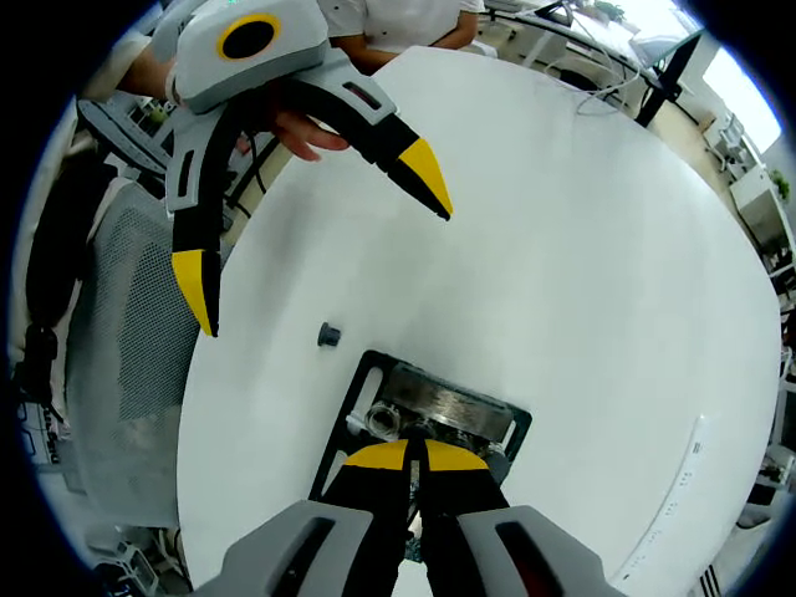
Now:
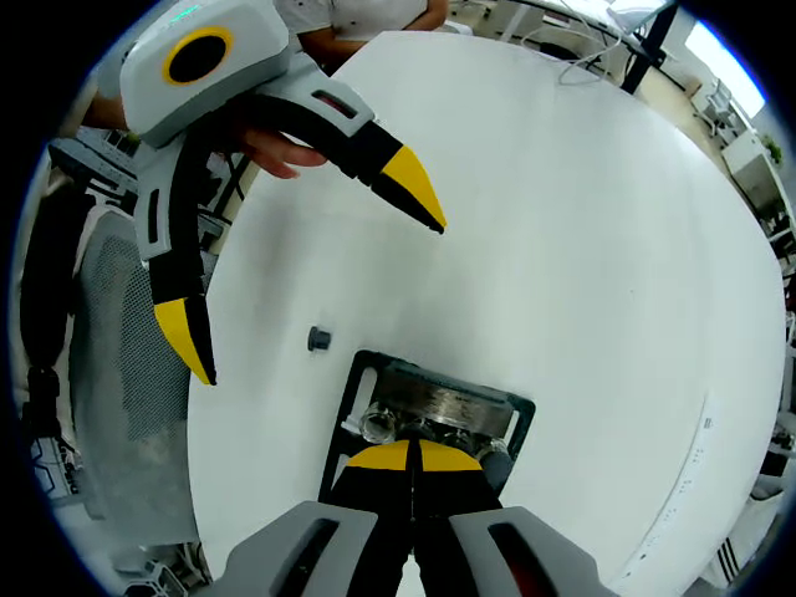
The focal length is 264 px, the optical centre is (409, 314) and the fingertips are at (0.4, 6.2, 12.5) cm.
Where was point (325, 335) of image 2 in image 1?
[335, 331]
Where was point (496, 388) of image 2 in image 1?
[495, 397]
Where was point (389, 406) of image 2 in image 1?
[395, 403]
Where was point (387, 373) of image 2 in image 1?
[394, 372]
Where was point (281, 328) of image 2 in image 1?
[290, 320]
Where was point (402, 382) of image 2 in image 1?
[409, 381]
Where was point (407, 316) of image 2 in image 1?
[415, 320]
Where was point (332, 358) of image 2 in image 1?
[339, 356]
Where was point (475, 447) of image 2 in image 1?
[474, 449]
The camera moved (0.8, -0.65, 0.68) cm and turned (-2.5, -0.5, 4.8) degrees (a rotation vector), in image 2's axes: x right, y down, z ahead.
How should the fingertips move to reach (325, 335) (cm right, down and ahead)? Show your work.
In image 1: (335, 331)
Lens distortion: small
Corrected for the turn = (335, 331) rotated by (2.5, 0.5, -4.8) degrees = (339, 325)
Parallax in x = 339 - 325 = 14 px
Pixels from centre = 339 - 409 = -70 px
Depth = (focal length * move right - pixels from centre * move ahead) / parallax = (264 * 0.8 - (-70) * 0.68) / 14 = (211.2 - (-47.6)) / 14 = 258.8 / 14 = 18.5 cm
Right of the camera ≈ -6.2 cm
Down from the camera ≈ 1.5 cm
Offset = (right, down, depth) - fingertips = (-6.2, 1.5, 18.5) - (0.4, 6.2, 12.5) = (-6.6, -4.7, 6.0) cm
If I closed now, would that point be between the fingertips? no
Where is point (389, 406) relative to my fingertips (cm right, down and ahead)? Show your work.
In image 1: (395, 403)
Lens distortion: small
Corrected for the turn = (395, 403) rotated by (2.5, 0.5, -4.8) degrees = (404, 391)
Parallax in x = 404 - 389 = 15 px
Pixels from centre = 404 - 409 = -5 px
Depth = (focal length * move right - pixels from centre * move ahead) / parallax = (264 * 0.8 - (-5) * 0.68) / 15 = (211.2 - (-3.4)) / 15 = 214.6 / 15 = 14.3 cm
Right of the camera ≈ -1.1 cm
Down from the camera ≈ 5.2 cm
Offset = (right, down, depth) - fingertips = (-1.1, 5.2, 14.3) - (0.4, 6.2, 12.5) = (-1.5, -1.0, 1.8) cm
If I closed now, would that point be between the fingertips? no
